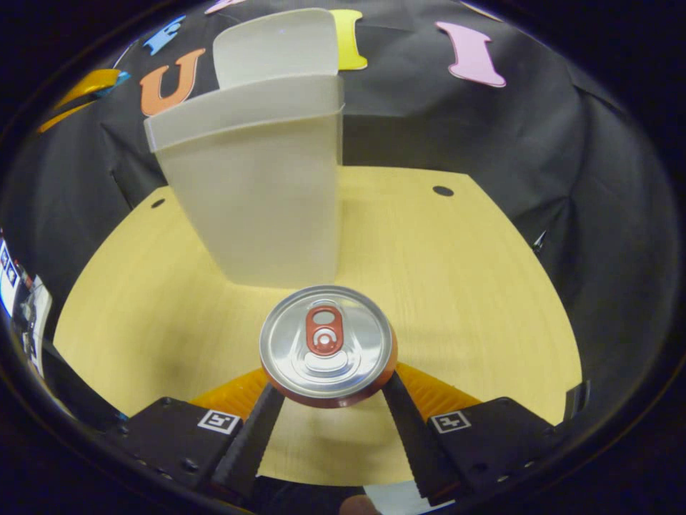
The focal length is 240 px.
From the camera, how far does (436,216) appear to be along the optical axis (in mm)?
428

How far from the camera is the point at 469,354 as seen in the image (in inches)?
8.87

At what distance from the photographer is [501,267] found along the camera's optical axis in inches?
12.75

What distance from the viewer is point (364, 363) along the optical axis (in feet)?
0.31

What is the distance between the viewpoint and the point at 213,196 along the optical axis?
194 mm

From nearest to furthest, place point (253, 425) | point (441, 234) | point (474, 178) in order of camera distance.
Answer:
point (253, 425), point (441, 234), point (474, 178)

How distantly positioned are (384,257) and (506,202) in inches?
22.43

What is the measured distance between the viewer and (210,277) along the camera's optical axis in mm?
318

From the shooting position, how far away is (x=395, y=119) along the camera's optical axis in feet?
1.56

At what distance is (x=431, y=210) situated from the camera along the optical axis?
1.458ft

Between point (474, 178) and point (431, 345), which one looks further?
point (474, 178)

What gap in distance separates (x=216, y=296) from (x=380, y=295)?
0.23 metres

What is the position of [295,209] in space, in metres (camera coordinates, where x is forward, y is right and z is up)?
(0.213, -0.046, 0.052)

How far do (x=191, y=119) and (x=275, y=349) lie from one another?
0.682 feet

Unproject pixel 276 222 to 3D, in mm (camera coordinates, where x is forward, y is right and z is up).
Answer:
(225, -67, 41)

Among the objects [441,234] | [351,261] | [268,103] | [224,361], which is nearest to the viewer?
[268,103]

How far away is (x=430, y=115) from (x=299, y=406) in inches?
27.86

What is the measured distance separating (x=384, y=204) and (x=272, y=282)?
29.2 centimetres

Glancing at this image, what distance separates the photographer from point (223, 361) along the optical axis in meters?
0.22

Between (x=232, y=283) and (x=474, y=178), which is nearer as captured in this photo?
(x=232, y=283)

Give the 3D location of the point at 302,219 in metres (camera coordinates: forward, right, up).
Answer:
(0.223, -0.040, 0.044)

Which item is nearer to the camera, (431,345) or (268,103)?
(268,103)

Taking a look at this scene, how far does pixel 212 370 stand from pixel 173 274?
0.716 feet
